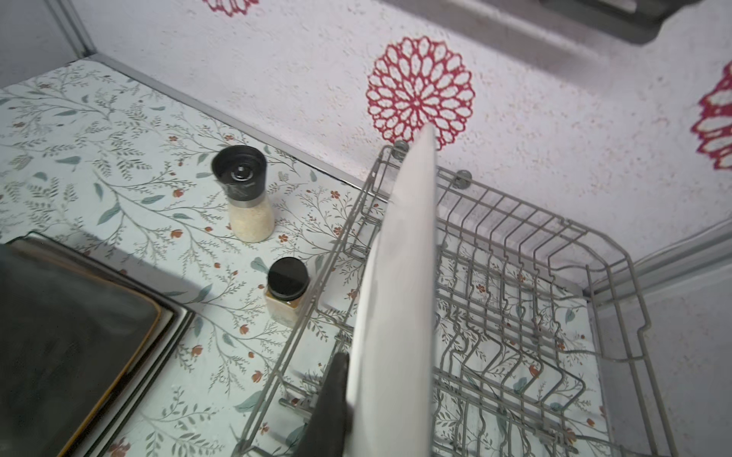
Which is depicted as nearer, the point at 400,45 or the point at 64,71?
the point at 400,45

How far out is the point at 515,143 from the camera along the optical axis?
0.390 metres

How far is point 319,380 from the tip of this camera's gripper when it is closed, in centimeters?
26.2

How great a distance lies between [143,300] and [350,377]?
0.999 feet

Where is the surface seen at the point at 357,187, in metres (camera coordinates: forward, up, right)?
(0.505, 0.065, -0.011)

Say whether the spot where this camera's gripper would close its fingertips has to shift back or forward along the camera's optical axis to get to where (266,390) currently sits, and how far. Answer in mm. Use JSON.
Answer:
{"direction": "forward", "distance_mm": 193}

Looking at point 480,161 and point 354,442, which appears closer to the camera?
point 354,442

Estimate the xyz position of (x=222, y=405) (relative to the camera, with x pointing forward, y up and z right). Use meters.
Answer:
(0.283, -0.189, -0.155)

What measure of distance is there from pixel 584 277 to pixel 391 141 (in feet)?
1.410

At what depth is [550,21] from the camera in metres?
0.289

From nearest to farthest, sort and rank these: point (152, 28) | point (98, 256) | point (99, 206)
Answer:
point (98, 256) < point (99, 206) < point (152, 28)

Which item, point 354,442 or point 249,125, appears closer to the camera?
point 354,442

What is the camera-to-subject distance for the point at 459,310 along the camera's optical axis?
0.399 metres

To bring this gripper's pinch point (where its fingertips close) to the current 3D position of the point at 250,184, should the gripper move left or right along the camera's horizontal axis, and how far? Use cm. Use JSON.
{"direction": "left", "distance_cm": 13.0}

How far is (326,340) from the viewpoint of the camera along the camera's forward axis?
1.119ft

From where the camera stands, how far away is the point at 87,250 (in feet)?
1.114

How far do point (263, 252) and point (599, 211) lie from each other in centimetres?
53.3

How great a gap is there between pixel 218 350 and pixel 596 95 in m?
0.548

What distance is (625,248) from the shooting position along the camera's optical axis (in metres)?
0.432

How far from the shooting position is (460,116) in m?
0.396

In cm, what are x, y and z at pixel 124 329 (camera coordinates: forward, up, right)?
(25.5, -10.0, -23.8)

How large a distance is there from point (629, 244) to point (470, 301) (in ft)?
0.940

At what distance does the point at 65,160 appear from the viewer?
1.334ft

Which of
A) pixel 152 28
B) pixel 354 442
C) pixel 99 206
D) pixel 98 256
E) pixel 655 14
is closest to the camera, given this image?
pixel 354 442

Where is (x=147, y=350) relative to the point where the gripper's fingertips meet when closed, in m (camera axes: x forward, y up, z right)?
(0.165, -0.072, -0.218)

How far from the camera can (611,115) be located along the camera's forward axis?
1.063 ft

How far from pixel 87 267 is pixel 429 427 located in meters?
0.398
